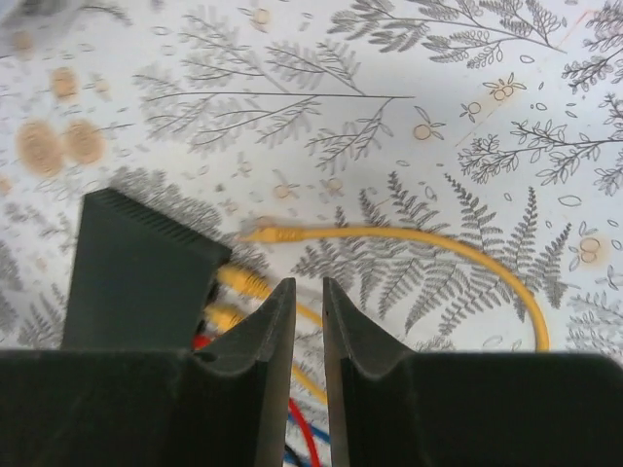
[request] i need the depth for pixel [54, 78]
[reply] 251 mm
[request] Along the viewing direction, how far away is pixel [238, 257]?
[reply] 256 mm
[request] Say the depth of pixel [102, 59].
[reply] 238 mm
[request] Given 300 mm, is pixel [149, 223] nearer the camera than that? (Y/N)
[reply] Y
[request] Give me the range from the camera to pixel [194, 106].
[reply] 231 mm
